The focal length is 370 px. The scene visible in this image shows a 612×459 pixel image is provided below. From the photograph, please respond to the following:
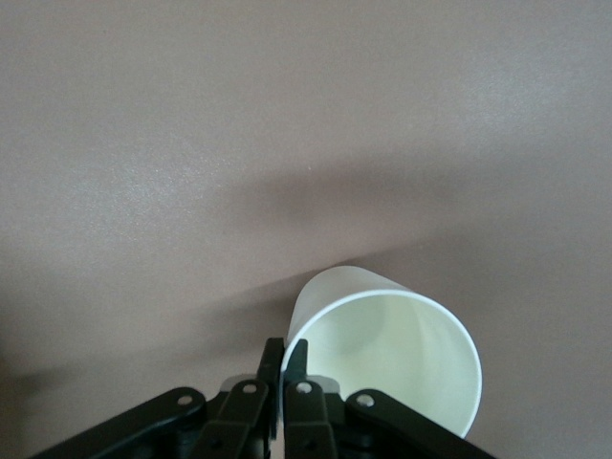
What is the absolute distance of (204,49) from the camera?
0.20 meters

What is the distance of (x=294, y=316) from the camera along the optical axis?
0.582 feet

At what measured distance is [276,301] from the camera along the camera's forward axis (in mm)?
222

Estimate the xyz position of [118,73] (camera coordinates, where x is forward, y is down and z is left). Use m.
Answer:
(0.199, -0.087, 0.104)

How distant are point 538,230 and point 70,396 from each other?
0.30 meters

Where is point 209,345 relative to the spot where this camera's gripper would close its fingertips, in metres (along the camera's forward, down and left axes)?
(0.057, 0.005, 0.049)

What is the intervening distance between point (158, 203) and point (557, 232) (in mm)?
244

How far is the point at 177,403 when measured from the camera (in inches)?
4.25

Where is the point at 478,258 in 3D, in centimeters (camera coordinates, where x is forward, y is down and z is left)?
(22.9, 1.6, -10.5)

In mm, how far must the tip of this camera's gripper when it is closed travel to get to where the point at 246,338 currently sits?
65

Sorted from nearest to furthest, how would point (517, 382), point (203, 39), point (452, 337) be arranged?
point (452, 337) → point (203, 39) → point (517, 382)

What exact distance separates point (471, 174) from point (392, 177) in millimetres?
49

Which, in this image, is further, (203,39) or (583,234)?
(583,234)

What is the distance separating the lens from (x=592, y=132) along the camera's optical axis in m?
0.23

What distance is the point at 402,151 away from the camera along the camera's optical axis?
0.22 m

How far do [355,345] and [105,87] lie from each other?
0.20 metres

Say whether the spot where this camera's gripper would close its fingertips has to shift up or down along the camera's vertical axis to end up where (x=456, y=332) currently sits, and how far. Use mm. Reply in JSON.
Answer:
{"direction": "up", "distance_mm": 24}

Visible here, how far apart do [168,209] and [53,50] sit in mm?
102

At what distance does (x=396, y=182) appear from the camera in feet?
0.72

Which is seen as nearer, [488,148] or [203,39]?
[203,39]

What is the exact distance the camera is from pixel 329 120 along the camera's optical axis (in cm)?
21.2

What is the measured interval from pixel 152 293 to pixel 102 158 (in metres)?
0.08

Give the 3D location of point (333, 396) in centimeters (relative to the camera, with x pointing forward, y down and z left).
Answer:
(12.2, 5.4, -0.8)

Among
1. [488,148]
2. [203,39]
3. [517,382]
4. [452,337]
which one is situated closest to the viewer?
[452,337]

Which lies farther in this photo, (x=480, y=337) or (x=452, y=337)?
(x=480, y=337)

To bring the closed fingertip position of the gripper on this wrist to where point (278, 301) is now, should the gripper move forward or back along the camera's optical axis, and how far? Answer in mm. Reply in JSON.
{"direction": "forward", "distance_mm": 58}

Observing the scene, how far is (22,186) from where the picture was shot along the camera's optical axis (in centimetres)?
20.2
